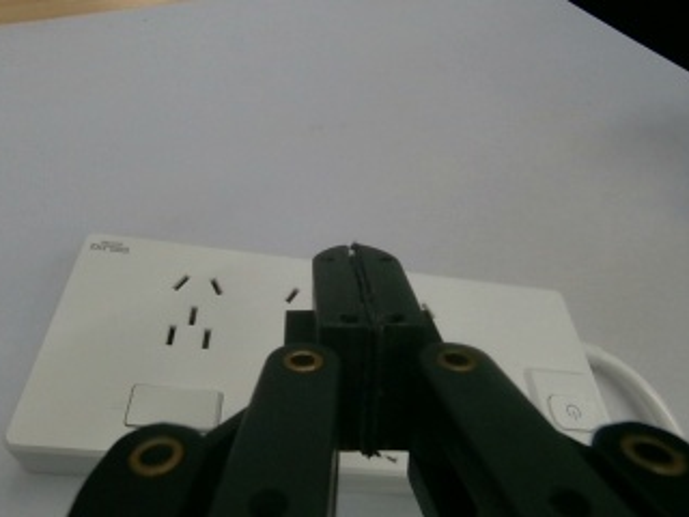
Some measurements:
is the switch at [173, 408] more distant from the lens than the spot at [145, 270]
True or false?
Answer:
false
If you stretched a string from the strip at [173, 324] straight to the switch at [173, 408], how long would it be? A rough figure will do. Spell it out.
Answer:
thirty-two millimetres
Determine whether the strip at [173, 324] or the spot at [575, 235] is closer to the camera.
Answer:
the strip at [173, 324]
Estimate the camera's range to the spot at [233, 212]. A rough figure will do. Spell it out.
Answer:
two hundred forty millimetres
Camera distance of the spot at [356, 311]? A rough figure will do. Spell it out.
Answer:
eighty-three millimetres
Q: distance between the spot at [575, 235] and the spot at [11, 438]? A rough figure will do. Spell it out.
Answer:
two hundred ninety-nine millimetres
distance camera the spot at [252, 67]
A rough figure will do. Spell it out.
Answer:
three hundred twenty-five millimetres
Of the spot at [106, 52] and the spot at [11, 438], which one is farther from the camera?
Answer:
the spot at [106, 52]
